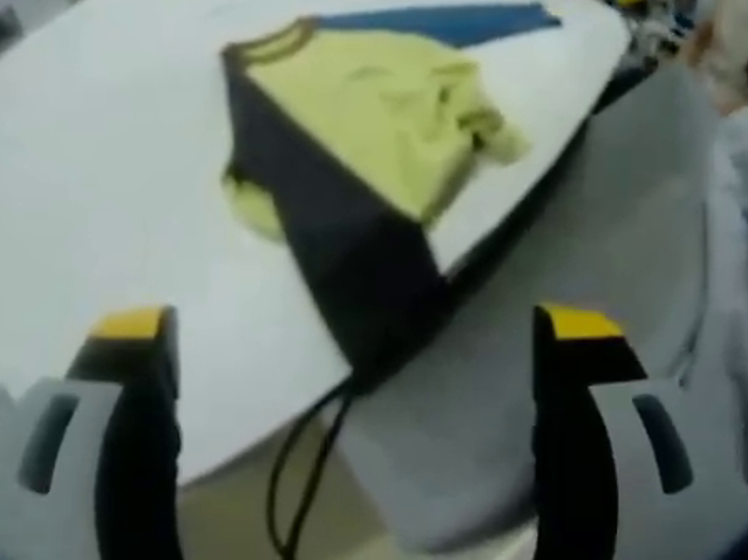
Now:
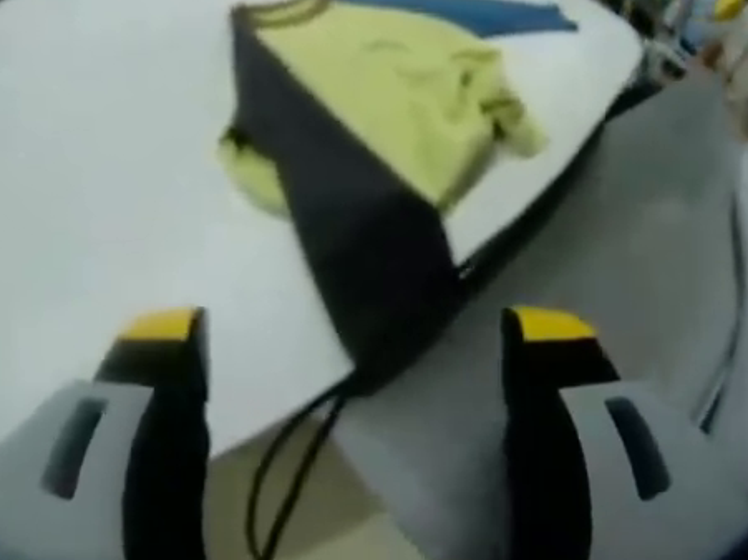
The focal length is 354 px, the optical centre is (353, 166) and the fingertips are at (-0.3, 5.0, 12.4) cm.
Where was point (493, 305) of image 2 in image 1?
[481, 311]
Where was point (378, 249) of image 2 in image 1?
[367, 267]
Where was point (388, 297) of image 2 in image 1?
[378, 309]
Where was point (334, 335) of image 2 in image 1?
[332, 343]
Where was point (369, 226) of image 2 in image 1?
[357, 247]
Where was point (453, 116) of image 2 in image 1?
[432, 136]
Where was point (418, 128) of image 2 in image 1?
[400, 150]
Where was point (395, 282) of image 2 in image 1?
[384, 295]
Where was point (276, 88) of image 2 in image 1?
[267, 125]
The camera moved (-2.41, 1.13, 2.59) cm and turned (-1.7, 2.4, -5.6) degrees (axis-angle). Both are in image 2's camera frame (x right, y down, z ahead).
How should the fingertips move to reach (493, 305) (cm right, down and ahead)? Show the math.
Match in image 1: (481, 311)
Lens distortion: too large to triangulate
Estimated depth ≈ 23.1 cm
Right of the camera ≈ 10.3 cm
Down from the camera ≈ 10.2 cm
Offset = (right, down, depth) - fingertips = (10.3, 10.2, 23.1) - (-0.3, 5.0, 12.4) = (10.6, 5.2, 10.7) cm
Between the fingers? no
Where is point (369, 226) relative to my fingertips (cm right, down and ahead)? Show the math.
Match in image 1: (357, 247)
Lens distortion: small
Corrected for the turn = (357, 247) rotated by (1.7, -2.4, 5.6) degrees = (335, 235)
Parallax in x = 335 - 369 = -34 px
Pixels from centre = 335 - 353 = -18 px
Depth = (focal length * move right - pixels from centre * move ahead) / parallax = (354 * (-2.41) - (-18) * 2.59) / (-34) = (-853.14 - (-46.62)) / (-34) = -806.52 / (-34) = 23.7 cm
Right of the camera = (x - centre x) * depth / focal length = (369 - 353) * 23.7 / 354 = 1.1 cm
Down from the camera = (y - centre y) * depth / focal length = (226 - 166) * 23.7 / 354 = 4.0 cm
Offset = (right, down, depth) - fingertips = (1.1, 4.0, 23.7) - (-0.3, 5.0, 12.4) = (1.4, -1.0, 11.3) cm
Between the fingers? no
